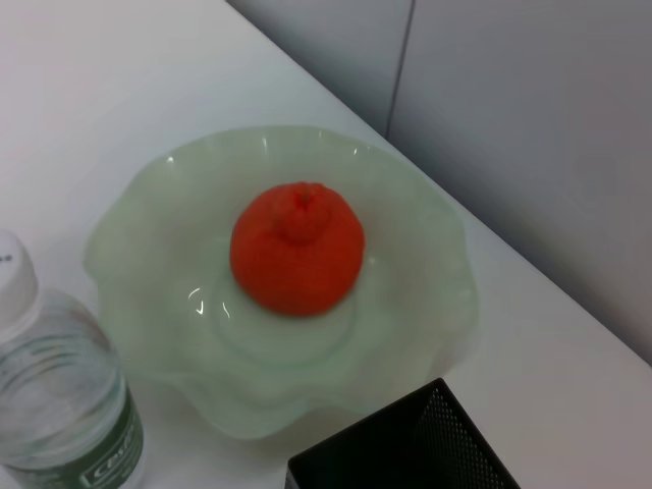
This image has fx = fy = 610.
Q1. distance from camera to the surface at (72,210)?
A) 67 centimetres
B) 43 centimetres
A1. B)

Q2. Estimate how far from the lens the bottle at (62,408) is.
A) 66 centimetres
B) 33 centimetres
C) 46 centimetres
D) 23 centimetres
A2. D)

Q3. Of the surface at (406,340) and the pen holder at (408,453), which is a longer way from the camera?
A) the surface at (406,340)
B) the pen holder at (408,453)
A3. A)

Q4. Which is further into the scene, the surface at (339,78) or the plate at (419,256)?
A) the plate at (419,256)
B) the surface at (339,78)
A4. B)

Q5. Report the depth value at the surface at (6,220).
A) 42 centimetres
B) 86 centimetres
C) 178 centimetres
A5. A)

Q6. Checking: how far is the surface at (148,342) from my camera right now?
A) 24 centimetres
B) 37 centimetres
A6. B)

